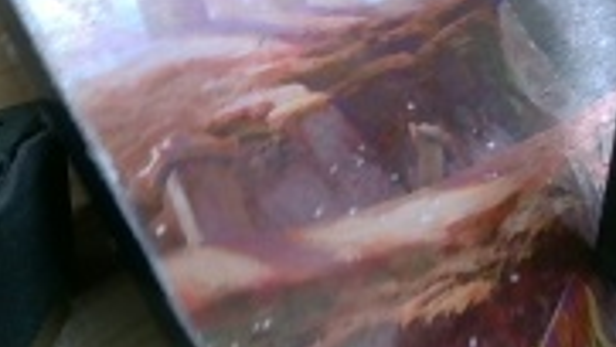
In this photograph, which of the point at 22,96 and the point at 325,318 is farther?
the point at 22,96

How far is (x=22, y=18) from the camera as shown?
0.075 metres

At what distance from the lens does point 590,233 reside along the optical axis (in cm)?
9.8

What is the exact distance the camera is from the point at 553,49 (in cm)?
10.3

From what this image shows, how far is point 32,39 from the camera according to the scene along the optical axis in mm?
74

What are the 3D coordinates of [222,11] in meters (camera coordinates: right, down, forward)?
(-0.010, -0.019, 0.086)

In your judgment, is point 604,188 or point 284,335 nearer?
point 284,335

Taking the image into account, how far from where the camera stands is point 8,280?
0.240 feet

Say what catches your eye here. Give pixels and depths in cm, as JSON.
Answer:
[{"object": "cover", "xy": [359, 39], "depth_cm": 9.3}]

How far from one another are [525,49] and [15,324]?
2.87 inches

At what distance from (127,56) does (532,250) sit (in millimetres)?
55

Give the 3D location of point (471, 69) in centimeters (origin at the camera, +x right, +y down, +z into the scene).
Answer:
(2.1, -1.4, 9.8)

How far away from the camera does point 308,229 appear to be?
3.26 inches

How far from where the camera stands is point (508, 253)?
9.4 centimetres

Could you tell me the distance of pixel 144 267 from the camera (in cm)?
7.8

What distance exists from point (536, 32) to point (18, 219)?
7.1 centimetres
